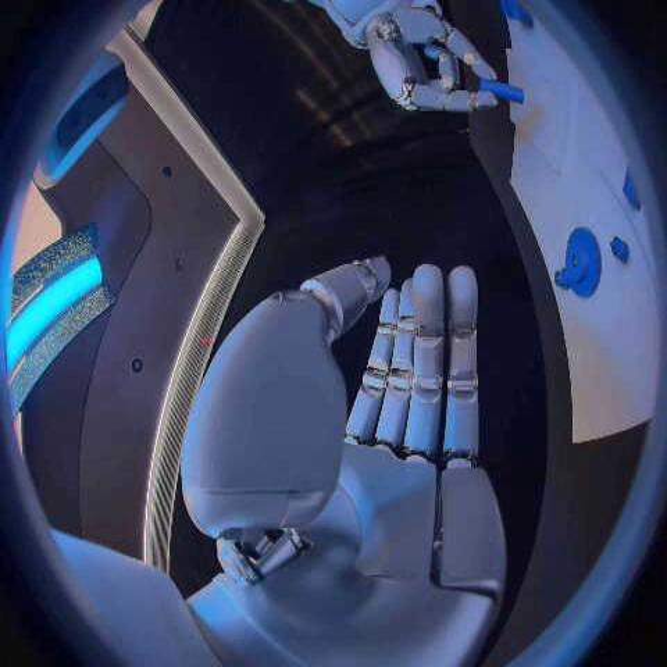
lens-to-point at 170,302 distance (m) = 1.13
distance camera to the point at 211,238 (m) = 1.38
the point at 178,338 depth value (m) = 1.19
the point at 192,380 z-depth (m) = 1.24
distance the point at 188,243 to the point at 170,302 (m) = 0.42
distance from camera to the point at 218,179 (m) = 1.36
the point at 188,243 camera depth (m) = 1.21
